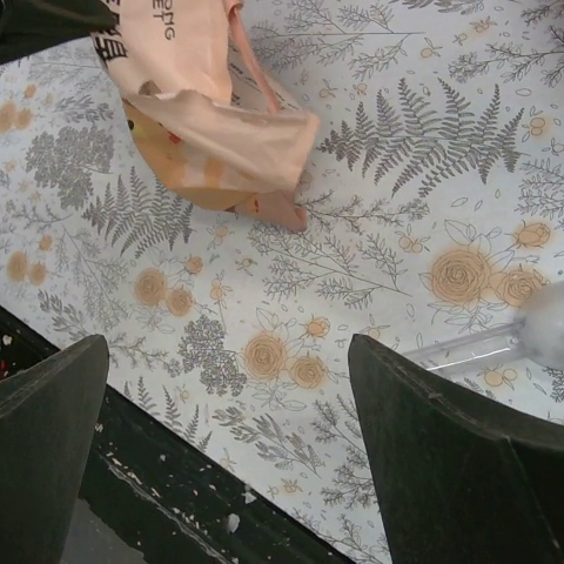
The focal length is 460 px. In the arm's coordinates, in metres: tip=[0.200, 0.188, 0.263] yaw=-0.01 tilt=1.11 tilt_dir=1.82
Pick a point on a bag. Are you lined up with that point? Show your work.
Bag: pixel (220, 132)
Going straight down, the gripper lands at: (379, 359)
Gap right in the picture ~ -0.059 m
Gap up in the picture ~ 0.137 m
Picture right, in the arm's axes = (cos(yaw), sin(yaw)) = (cos(-0.01), sin(-0.01)) = (1.000, -0.010)
Picture up, in the arm's axes = (-sin(yaw), cos(yaw)) = (0.010, 1.000)
Move = gap right * picture right + gap up * picture up = -0.059 * (1.000, -0.010) + 0.137 * (0.010, 1.000) = (-0.058, 0.138) m
Target = tip + move = (0.200, 0.188) + (-0.058, 0.138) = (0.142, 0.326) m
Distance to move = sqrt((-0.058)**2 + 0.138**2) = 0.150 m
Lined up (within 0.02 m)? 0.150 >= 0.02, so no
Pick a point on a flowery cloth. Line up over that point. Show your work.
Flowery cloth: pixel (455, 187)
Going straight down, the gripper lands at: (379, 359)
Gap right in the picture ~ 0.066 m
Gap up in the picture ~ 0.131 m
Picture right, in the arm's axes = (cos(yaw), sin(yaw)) = (cos(-0.01), sin(-0.01)) = (1.000, -0.010)
Picture up, in the arm's axes = (-sin(yaw), cos(yaw)) = (0.010, 1.000)
Move = gap right * picture right + gap up * picture up = 0.066 * (1.000, -0.010) + 0.131 * (0.010, 1.000) = (0.067, 0.130) m
Target = tip + move = (0.200, 0.188) + (0.067, 0.130) = (0.267, 0.318) m
Distance to move = sqrt(0.067**2 + 0.130**2) = 0.146 m
Lined up already (within 0.02 m)? 0.146 >= 0.02, so no
